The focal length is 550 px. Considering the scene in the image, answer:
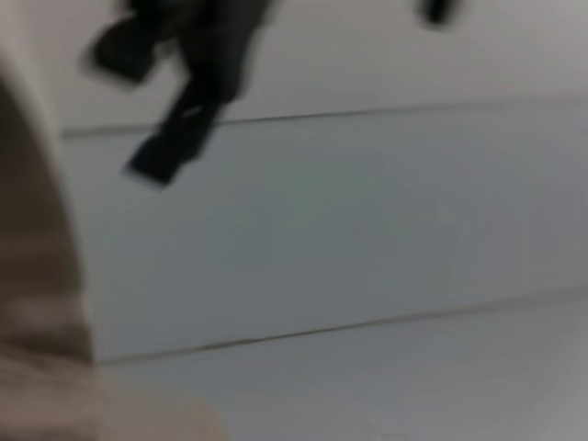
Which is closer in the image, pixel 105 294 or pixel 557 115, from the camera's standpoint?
pixel 105 294

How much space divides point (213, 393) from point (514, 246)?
0.413m

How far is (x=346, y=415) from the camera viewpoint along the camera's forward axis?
0.509m

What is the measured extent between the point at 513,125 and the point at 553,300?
25.5cm

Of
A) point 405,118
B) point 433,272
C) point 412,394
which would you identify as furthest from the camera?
point 405,118

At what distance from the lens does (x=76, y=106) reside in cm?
71.4

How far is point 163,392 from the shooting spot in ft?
1.675

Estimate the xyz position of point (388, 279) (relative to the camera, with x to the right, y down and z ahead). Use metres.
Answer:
(0.100, 0.066, 0.635)

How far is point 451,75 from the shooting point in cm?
74.7

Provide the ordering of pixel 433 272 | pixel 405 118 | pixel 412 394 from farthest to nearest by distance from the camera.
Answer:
pixel 405 118 > pixel 433 272 > pixel 412 394

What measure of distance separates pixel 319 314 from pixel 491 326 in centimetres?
18.6

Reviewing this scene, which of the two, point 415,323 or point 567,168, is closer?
point 415,323

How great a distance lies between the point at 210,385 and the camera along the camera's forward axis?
20.46 inches

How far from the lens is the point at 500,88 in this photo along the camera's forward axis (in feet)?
2.503

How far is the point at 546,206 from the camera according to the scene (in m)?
0.738

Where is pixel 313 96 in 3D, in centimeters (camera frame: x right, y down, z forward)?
(1.8, -16.8, 74.7)

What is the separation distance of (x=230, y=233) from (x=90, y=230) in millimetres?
164

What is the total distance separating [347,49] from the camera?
0.742 meters

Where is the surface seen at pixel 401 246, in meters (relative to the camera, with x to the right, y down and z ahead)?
(0.123, 0.030, 0.675)

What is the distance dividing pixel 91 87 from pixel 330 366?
465 millimetres

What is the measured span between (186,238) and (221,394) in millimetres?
213

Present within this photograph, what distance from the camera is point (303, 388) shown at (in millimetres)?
525

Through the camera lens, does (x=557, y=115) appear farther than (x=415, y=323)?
Yes
